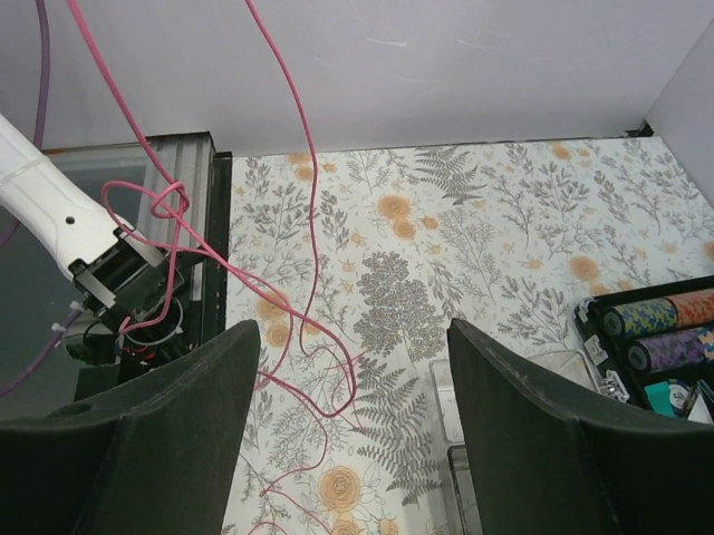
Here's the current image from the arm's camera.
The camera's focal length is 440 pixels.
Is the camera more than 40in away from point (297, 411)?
No
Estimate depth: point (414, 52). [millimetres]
Approx. 608mm
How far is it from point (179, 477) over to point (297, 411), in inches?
Approx. 15.3in
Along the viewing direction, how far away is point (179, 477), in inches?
Approx. 3.3in
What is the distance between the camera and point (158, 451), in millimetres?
Approx. 75mm
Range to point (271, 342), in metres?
Approx. 0.497m
